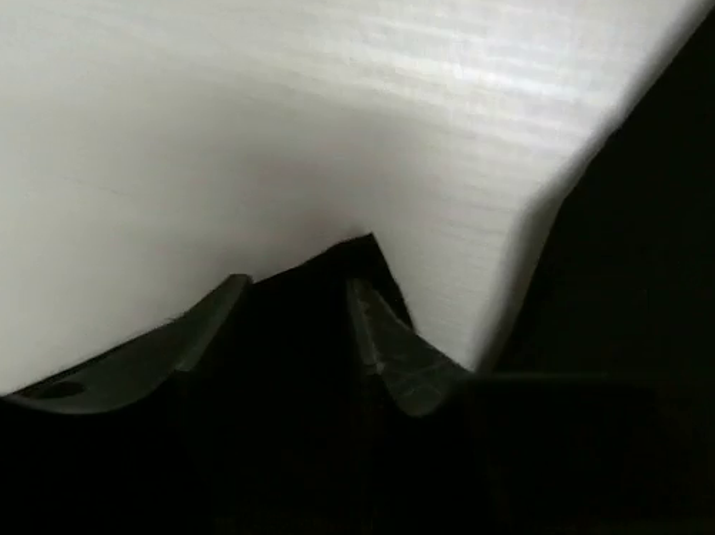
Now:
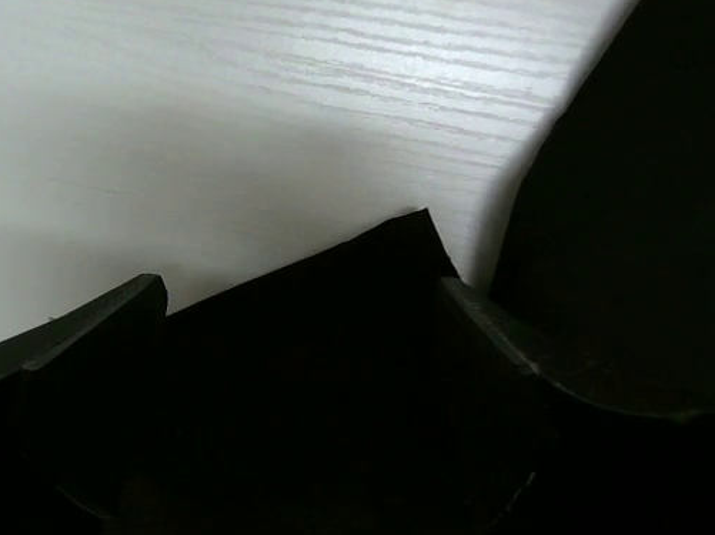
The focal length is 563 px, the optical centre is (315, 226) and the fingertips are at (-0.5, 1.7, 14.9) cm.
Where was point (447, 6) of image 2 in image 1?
[492, 4]
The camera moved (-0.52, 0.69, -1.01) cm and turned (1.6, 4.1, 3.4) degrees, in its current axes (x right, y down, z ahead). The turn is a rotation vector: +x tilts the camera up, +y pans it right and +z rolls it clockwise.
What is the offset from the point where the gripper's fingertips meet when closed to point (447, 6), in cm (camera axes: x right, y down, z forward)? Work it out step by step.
In image 1: (492, 4)
Lens distortion: small
Without the rotation = (492, 4) rotated by (-1.6, -4.1, -3.4) degrees = (435, 17)
Shift in x = 435 − 447 = -12 px
Pixels from centre = 435 − 315 = 120 px
Depth = (focal length × move right − pixels from centre × move ahead) / shift = (563 × (-0.52) − 120 × (-1.01)) / (-12) = (-292.76 − (-121.2)) / (-12) = -171.56 / (-12) = 14.3 cm
Right of the camera = (x − centre x) × depth / focal length = (447 − 315) × 14.3 / 563 = 3.4 cm
Down from the camera = (y − centre y) × depth / focal length = (6 − 226) × 14.3 / 563 = -5.6 cm
Offset = (right, down, depth) − fingertips = (3.4, -5.6, 14.3) − (-0.5, 1.7, 14.9) = (3.9, -7.3, -0.6) cm
Between the fingers? no
